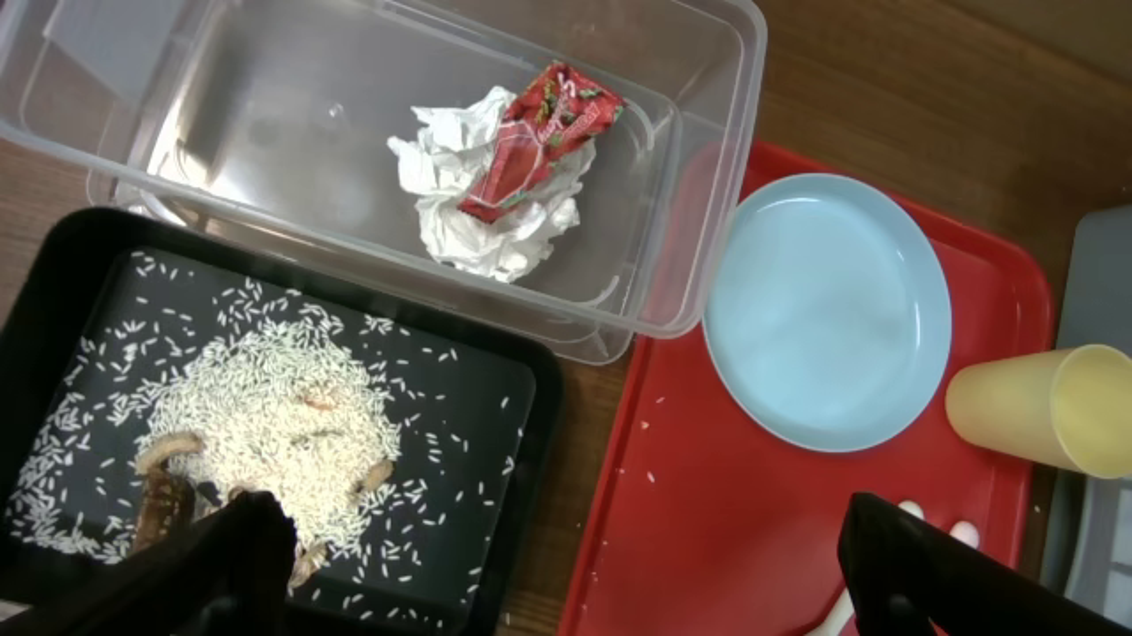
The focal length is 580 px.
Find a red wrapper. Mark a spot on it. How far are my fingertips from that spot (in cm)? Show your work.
Where the fingertips would meet: at (560, 522), depth ≈ 9.5 cm
Red wrapper: at (568, 108), depth ≈ 35.4 cm
Ahead = object depth - fingertip depth = 35.4 - 9.5 = 25.9 cm
Right of the fingertips ≈ 0.2 cm
Down from the fingertips ≈ -16.4 cm
Straight-line distance = sqrt(ahead^2 + right^2 + down^2) = sqrt(25.9^2 + 0.2^2 + (-16.4)^2) = 30.7 cm
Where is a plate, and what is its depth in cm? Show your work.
Location: (826, 318)
Edge pixels: (793, 442), (873, 187)
Size in the image = sqrt((873 - 793)^2 + (442 - 187)^2) = 267 px
Actual size ≈ 18.5 cm
Depth = focal length * actual size / size in the image = 580 * 18.5 / 267 = 40.2 cm
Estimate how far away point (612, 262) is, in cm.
36.9
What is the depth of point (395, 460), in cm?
32.9
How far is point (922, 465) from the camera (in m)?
0.396
